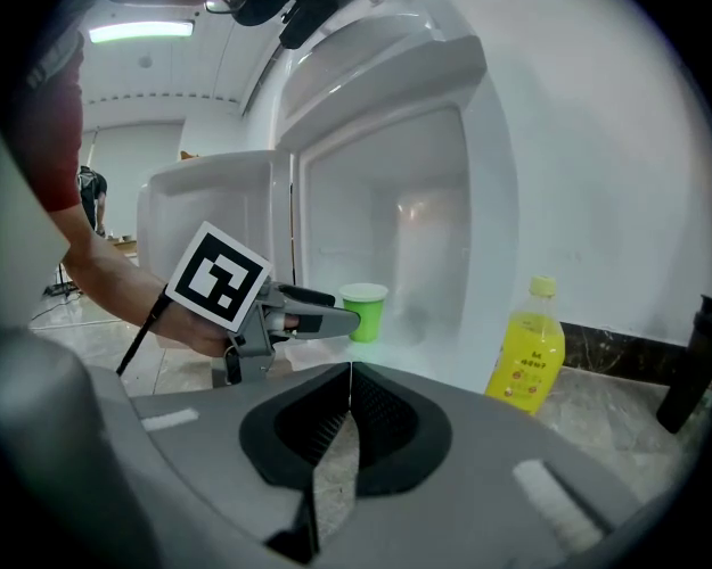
Estimate the camera's range to the surface at <338, 354>. Answer in a sentence.
Its depth is about 23.5 centimeters.
Please report the distance between the lens and the surface at <349, 431>. Tell me briefly.
17.3 centimeters or so.
how far is it the surface at <416, 184> to the surface at <338, 354>
Tell me briefly.
approx 30.3 centimeters
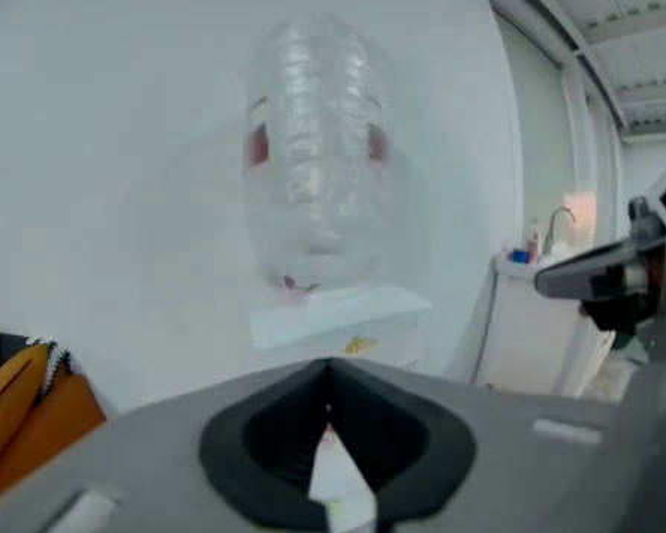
Estimate the camera's range to the surface at <422, 267>. Answer in a sentence.
Its depth is about 73.8 centimeters.
Please report the distance between the lens and the surface at <401, 202>. Tell me briefly.
66.6 centimeters or so.
how far is it the surface at <184, 196> to the surface at <175, 384>
Tell me briefly.
approx 53.1 centimeters
